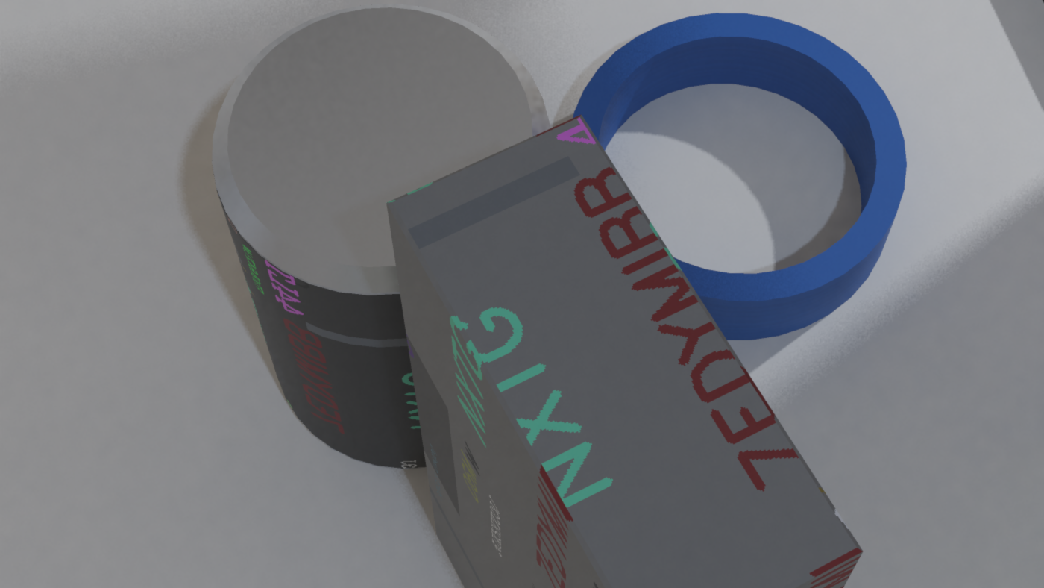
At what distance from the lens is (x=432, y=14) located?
0.383 m

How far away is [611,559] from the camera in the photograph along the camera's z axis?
0.259m

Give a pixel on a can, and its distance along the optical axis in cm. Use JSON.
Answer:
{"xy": [329, 186], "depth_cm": 36.3}

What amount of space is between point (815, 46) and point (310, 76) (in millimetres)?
169

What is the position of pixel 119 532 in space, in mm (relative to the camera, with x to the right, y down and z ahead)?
(-105, 62, 444)

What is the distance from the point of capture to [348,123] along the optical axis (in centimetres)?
37.0

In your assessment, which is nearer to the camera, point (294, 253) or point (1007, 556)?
point (294, 253)

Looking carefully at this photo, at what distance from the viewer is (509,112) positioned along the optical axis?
371 millimetres

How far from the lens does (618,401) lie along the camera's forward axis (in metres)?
0.271

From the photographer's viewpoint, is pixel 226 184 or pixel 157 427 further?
pixel 157 427

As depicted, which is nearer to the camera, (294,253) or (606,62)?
(294,253)

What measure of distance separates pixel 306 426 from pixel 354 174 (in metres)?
0.107

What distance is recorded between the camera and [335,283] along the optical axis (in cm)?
35.6

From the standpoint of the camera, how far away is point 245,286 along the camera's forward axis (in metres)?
0.476

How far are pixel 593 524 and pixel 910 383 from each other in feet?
0.726

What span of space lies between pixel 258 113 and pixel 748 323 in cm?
15.4

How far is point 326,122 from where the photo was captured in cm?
37.0

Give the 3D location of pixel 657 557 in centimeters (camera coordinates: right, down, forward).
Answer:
(2.1, 4.0, 25.9)
